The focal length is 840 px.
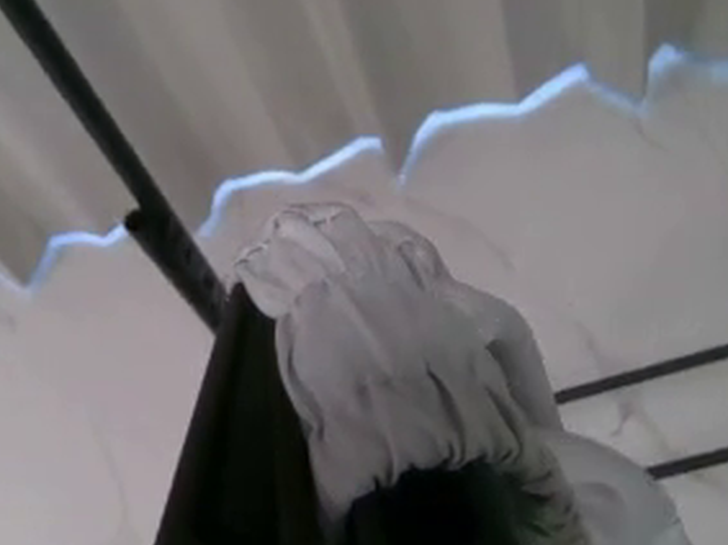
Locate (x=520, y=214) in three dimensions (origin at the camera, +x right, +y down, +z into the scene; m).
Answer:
(0.257, -0.095, 1.475)

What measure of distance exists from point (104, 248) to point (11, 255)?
0.189 metres

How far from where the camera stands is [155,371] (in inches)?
57.82

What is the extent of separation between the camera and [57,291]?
1626mm

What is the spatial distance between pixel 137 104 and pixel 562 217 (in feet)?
2.423

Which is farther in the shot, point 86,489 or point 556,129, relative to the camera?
point 556,129

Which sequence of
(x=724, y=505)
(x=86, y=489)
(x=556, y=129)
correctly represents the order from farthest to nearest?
1. (x=556, y=129)
2. (x=86, y=489)
3. (x=724, y=505)

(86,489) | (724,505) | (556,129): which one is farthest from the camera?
(556,129)

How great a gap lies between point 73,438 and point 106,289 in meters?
0.316

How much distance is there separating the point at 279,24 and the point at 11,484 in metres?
0.923

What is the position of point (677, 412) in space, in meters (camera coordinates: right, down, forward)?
(0.428, 0.198, 1.233)

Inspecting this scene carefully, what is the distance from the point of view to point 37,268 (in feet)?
5.476

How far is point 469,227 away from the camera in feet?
4.877

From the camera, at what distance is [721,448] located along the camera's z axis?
1193mm

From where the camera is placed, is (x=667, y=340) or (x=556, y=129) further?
(x=556, y=129)

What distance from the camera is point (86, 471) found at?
138.5cm

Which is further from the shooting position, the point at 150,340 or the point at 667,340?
the point at 150,340

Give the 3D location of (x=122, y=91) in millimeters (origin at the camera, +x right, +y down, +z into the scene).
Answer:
(-406, -305, 1369)

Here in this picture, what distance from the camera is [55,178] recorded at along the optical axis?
60.09 inches

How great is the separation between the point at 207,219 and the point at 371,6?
0.528 metres

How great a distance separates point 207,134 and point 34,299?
0.500m

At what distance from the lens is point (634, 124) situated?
1528 mm

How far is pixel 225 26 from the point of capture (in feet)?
4.384
